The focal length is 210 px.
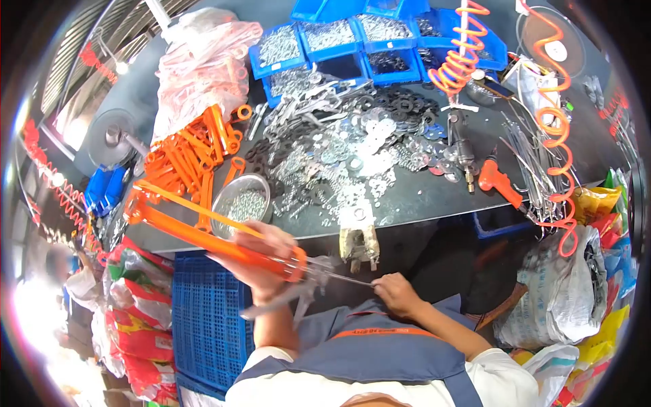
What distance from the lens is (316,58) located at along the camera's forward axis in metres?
0.594

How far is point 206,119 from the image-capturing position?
2.145 feet

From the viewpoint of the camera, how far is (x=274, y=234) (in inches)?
10.14

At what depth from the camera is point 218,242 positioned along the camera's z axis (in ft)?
0.802

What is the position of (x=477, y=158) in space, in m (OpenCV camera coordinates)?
(0.409, -0.146, 0.452)

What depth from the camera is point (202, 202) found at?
22.96 inches

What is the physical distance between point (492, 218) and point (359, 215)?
0.653 metres

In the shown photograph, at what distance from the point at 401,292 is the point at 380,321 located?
8.5 centimetres

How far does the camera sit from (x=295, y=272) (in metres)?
0.297

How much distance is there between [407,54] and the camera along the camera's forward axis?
61.5 cm

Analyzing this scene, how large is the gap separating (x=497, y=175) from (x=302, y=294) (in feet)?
1.744

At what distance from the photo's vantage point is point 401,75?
0.658 meters

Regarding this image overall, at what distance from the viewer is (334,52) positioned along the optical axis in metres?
0.575

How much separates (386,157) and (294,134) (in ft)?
0.996

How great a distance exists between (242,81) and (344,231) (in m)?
0.745

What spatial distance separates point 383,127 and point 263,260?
47.2 centimetres

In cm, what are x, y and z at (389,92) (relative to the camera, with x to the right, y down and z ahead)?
(23.1, -44.7, 66.8)

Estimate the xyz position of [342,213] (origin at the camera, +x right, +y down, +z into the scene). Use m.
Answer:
(0.034, 0.004, 0.492)
